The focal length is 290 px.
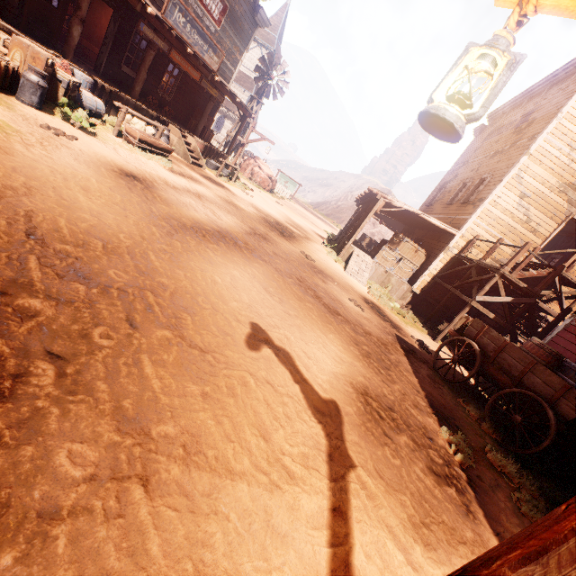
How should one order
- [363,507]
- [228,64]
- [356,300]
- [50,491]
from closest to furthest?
[50,491] → [363,507] → [356,300] → [228,64]

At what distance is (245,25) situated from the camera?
15.2 metres

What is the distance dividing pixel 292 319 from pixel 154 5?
14167mm

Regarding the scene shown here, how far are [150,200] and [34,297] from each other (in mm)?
4017

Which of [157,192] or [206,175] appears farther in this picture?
[206,175]

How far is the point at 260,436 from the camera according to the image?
7.73 feet

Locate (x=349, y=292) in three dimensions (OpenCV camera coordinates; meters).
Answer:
(2.03, 0.13, 9.50)

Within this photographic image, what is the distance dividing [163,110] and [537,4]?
16.1 m

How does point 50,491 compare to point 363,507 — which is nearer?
point 50,491

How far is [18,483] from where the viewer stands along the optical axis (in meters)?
1.33

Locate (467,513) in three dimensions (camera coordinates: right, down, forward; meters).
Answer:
(1.93, 2.43, 3.10)

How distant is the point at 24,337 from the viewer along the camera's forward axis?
193cm

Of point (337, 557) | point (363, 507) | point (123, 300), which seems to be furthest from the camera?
point (123, 300)

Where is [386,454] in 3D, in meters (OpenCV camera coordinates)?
(1.08, 1.82, 3.14)

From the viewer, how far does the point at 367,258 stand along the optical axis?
14.1m

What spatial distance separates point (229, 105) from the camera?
3678 centimetres

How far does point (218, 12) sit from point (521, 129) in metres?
15.6

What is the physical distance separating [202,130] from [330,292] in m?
13.3

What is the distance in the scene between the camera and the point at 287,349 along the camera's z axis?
3830 millimetres

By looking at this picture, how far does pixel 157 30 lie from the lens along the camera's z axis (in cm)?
1013

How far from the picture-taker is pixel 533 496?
442 centimetres

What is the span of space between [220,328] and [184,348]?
66cm
